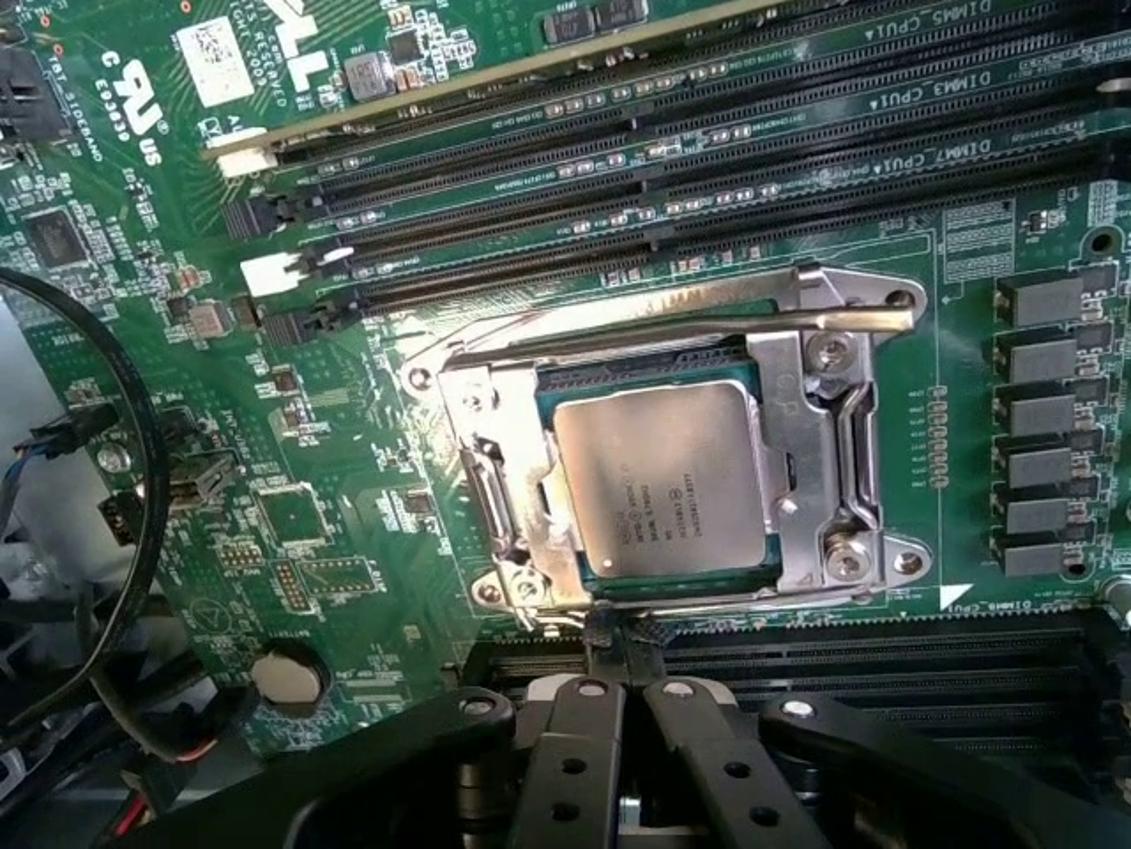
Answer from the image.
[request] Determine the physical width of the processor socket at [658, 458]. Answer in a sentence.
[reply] The processor socket at [658, 458] is approximately 3.8 cm in width.
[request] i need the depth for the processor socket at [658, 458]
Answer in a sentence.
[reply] The estimated depth of the processor socket at [658, 458] from the camera is 13.8 cm.
